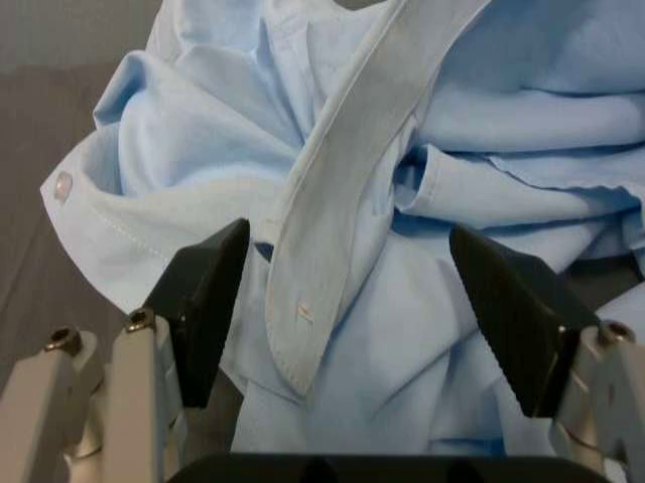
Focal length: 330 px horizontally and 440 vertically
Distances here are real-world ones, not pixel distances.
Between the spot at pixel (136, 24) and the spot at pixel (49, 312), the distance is 267mm.
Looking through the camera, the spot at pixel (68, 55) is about 322mm away.
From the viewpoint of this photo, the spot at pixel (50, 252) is 185mm away.
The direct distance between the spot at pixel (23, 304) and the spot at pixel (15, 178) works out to 89mm.
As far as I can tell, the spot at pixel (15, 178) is 216mm from the camera.
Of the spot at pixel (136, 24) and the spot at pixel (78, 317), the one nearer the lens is the spot at pixel (78, 317).
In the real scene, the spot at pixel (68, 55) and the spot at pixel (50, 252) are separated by 222mm, point to point.
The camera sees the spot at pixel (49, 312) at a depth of 165mm.
